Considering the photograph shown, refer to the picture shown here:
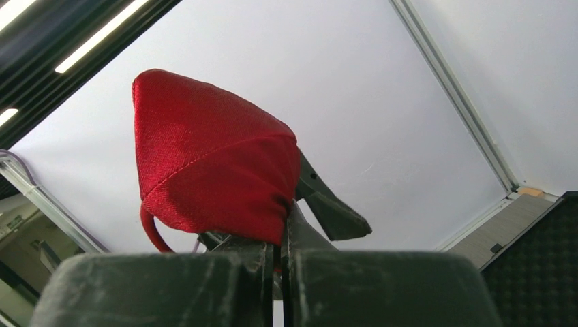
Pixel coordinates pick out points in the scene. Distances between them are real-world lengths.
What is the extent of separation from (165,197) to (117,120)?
78.1cm

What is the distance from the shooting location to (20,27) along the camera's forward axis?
1.956m

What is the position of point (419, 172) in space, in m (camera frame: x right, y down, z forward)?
(0.385, 0.016, 0.843)

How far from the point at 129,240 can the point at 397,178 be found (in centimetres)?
77.7

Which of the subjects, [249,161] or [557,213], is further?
[557,213]

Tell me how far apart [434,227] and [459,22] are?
562mm

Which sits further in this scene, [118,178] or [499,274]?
[118,178]

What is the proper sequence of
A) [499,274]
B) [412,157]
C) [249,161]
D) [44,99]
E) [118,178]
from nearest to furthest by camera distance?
1. [249,161]
2. [499,274]
3. [118,178]
4. [412,157]
5. [44,99]

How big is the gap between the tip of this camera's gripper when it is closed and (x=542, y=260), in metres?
0.558

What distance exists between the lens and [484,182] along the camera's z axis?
0.865 m

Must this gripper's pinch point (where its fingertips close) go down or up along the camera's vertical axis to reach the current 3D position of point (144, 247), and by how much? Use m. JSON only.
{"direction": "down", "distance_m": 0.209}

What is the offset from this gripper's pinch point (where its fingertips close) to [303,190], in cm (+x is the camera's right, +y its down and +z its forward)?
(2.0, 0.4, 13.3)

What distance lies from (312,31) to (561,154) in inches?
24.76

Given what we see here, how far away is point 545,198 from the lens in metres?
0.745

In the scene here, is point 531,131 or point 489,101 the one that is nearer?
point 531,131

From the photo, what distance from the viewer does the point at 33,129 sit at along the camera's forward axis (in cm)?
73.8

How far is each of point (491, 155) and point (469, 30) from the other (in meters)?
0.384

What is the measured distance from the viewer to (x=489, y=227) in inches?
30.45

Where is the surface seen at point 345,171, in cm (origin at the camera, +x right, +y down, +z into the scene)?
(16.7, 1.2, 82.4)

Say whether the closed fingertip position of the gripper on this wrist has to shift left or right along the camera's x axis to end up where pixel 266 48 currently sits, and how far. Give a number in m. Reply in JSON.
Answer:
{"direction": "left", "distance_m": 0.045}

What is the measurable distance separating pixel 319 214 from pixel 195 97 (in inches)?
7.69

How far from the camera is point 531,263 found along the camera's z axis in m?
0.485

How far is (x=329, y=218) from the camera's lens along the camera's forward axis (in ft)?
0.862

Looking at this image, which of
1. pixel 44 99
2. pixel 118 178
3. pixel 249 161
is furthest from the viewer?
pixel 44 99

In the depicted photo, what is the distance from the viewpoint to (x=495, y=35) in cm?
58.2

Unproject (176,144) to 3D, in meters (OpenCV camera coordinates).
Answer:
(-0.033, -0.007, 0.090)

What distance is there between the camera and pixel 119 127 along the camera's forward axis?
0.752 m
